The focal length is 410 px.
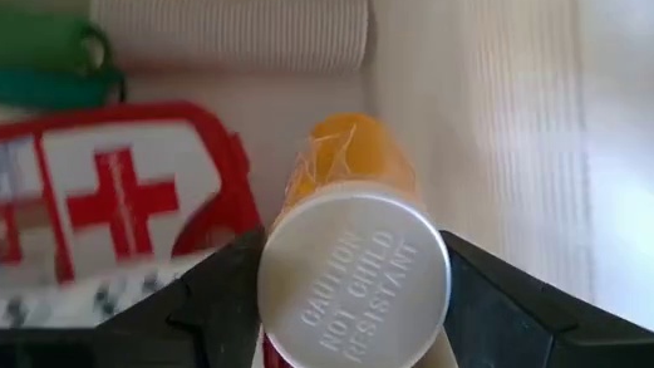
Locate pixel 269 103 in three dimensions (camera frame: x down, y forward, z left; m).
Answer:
(-0.053, 0.269, 0.038)

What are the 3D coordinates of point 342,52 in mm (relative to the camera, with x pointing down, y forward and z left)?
(-80, 246, -9)

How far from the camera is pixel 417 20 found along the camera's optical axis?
18.9cm

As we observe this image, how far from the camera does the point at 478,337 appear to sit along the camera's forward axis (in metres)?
0.082

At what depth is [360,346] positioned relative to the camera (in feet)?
0.307

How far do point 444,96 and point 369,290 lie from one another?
0.116m

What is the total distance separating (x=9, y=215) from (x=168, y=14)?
131 millimetres

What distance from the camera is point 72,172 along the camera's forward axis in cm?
18.9

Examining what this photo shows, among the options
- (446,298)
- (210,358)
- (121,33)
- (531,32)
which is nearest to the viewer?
(210,358)

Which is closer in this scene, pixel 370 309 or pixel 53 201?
pixel 370 309

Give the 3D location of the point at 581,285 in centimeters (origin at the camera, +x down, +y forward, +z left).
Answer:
(3.1, 12.3, -7.7)

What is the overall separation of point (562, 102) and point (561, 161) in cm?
1.7

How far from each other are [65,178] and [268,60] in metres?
0.128

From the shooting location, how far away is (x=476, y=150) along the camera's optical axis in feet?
0.542

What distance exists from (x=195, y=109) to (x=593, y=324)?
0.186m

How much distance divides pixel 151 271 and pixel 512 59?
0.502 feet

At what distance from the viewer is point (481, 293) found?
0.265 ft

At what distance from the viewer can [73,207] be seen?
191 millimetres

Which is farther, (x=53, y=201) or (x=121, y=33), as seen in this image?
(x=121, y=33)

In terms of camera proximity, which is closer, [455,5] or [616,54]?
[616,54]

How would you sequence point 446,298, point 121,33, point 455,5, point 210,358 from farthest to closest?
point 121,33 → point 455,5 → point 446,298 → point 210,358

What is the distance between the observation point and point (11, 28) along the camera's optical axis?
0.199 metres

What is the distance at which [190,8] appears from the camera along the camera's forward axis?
22.6cm
